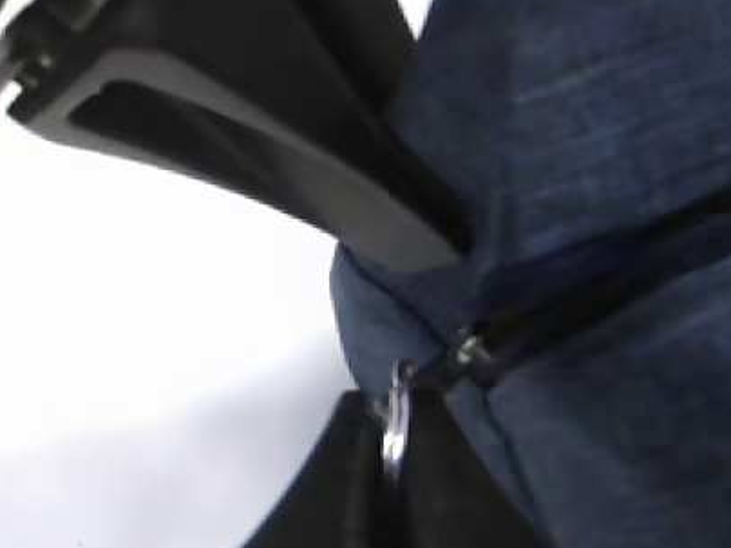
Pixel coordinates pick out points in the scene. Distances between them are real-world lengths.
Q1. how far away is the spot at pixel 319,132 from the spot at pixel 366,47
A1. 1.6 cm.

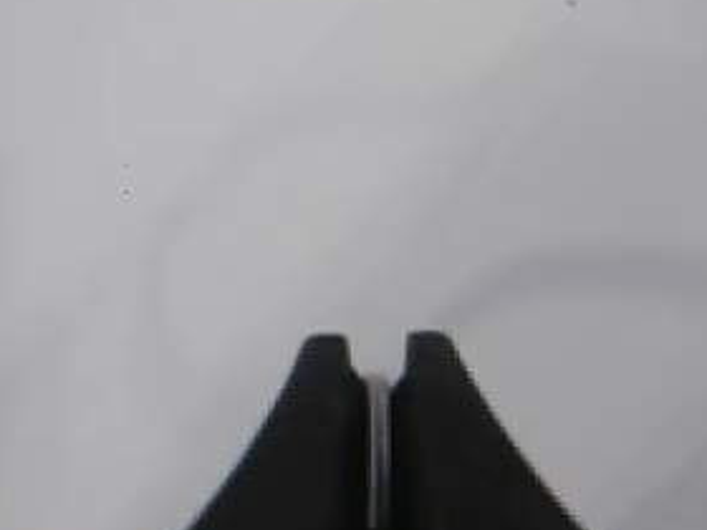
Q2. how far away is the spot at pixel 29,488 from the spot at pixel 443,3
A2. 23.8 cm.

